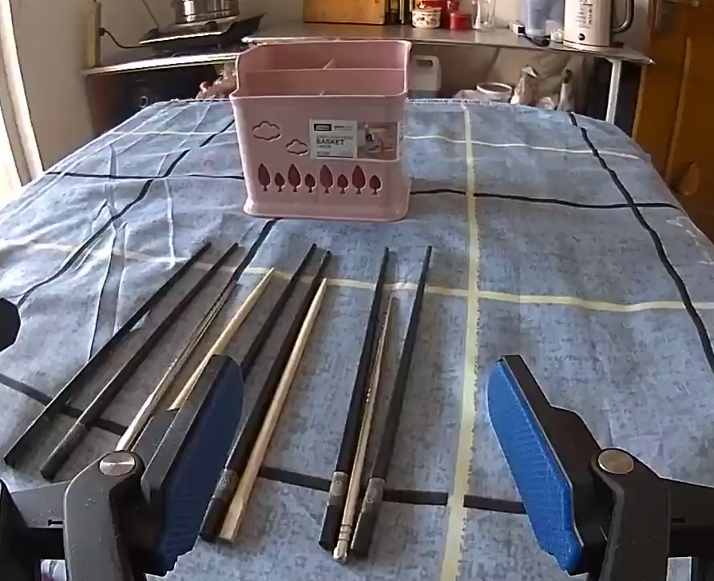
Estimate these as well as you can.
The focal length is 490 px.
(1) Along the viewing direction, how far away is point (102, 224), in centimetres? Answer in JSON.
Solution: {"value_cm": 42.3}
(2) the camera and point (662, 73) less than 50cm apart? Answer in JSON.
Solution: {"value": false}
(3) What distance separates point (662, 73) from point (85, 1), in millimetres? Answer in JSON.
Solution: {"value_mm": 1925}
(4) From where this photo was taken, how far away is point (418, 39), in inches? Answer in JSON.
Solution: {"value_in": 49.2}
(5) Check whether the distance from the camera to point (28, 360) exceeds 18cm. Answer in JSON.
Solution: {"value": true}
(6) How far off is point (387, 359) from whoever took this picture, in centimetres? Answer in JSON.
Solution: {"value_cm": 28.0}
